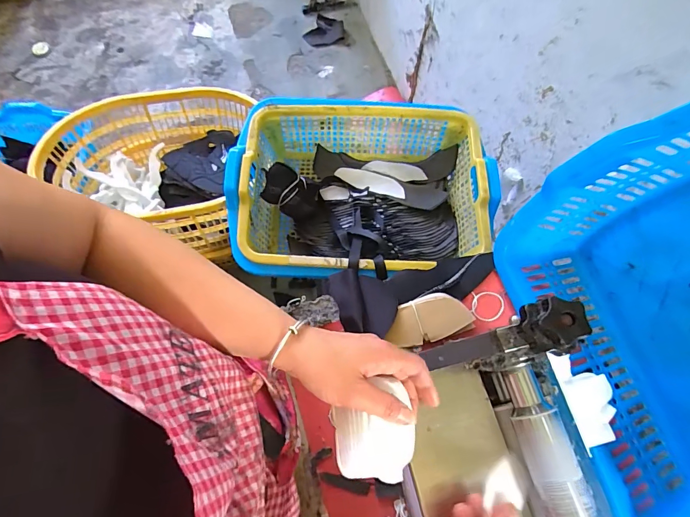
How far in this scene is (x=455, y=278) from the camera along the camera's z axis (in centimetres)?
62.8

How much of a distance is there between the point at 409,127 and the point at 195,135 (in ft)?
2.353

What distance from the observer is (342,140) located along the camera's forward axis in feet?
2.930

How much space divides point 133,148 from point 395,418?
1.204 m

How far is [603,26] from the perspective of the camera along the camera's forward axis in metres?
0.652

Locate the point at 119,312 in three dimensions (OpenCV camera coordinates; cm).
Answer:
(-12.9, 3.1, 21.5)

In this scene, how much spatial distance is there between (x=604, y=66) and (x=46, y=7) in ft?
7.026

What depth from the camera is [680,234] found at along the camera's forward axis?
545mm

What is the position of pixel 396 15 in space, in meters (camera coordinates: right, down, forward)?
(0.206, -0.972, 1.492)

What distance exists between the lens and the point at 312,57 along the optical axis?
1.693 m

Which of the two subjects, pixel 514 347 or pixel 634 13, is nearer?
pixel 514 347

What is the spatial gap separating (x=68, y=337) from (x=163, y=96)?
43.85 inches

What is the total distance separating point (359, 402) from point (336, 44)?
1.792m

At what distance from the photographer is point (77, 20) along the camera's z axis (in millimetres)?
1632

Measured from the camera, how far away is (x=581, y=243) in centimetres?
65.4

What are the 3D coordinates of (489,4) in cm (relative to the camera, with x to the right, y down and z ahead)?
(35.6, -62.3, 91.7)

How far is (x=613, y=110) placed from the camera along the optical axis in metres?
0.668

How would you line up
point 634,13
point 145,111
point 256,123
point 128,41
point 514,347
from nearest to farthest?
point 514,347
point 634,13
point 256,123
point 145,111
point 128,41

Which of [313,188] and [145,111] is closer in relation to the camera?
[313,188]

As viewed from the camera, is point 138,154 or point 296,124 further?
point 138,154

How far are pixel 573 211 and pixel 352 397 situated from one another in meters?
0.494

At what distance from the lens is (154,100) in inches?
42.35

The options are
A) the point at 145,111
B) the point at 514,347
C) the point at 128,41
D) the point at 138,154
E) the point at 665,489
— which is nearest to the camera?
the point at 514,347
